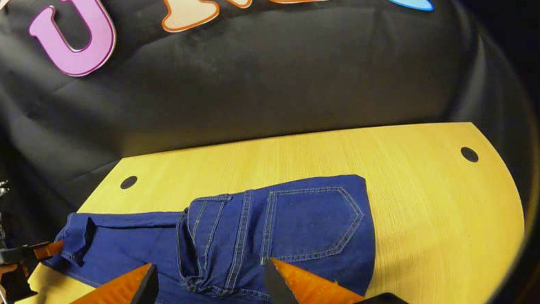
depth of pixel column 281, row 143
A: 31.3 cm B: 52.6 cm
B
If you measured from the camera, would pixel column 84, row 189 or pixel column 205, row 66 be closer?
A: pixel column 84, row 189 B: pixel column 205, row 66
B
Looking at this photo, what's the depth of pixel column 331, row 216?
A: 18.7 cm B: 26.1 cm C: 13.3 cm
B
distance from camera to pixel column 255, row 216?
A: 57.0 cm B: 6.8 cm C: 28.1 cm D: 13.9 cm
C
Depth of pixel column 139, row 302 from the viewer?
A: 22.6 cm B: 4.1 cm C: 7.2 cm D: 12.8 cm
C
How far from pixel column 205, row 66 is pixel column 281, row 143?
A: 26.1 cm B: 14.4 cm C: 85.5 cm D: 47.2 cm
A
